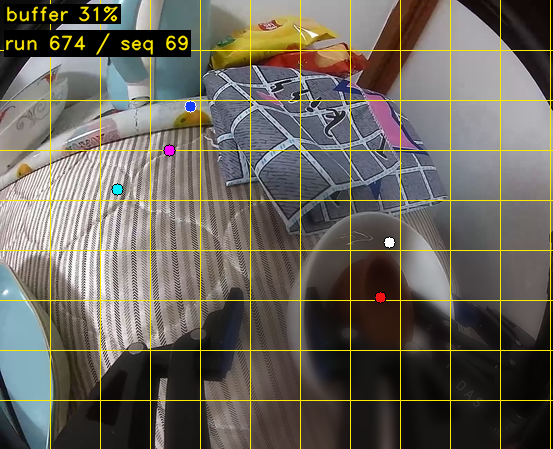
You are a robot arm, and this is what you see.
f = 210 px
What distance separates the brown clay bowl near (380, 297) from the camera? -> roughly 12.0 centimeters
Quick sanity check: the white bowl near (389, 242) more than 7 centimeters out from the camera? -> yes
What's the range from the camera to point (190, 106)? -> roughly 17.5 centimeters
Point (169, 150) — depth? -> roughly 17.8 centimeters
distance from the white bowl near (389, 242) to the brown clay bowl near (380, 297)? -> roughly 3.9 centimeters
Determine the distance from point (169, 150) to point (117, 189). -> roughly 6.5 centimeters
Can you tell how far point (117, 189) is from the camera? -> roughly 14.8 centimeters
